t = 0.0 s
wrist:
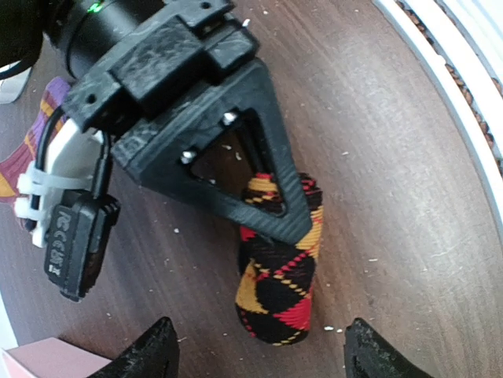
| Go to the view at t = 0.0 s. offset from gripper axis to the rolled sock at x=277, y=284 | 0.007 m to the right and 0.002 m up |
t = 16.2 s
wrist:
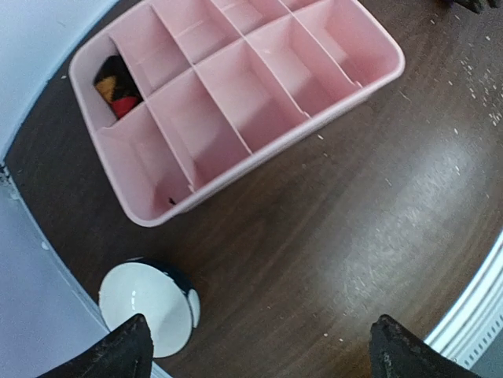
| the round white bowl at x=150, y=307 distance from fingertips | 0.206 m |
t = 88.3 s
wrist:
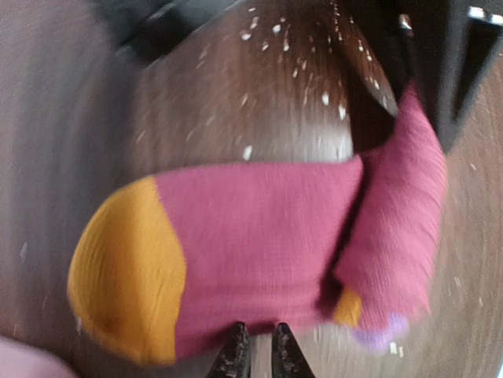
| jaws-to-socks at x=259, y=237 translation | 0.001 m to the left, 0.034 m up and 0.019 m forward |
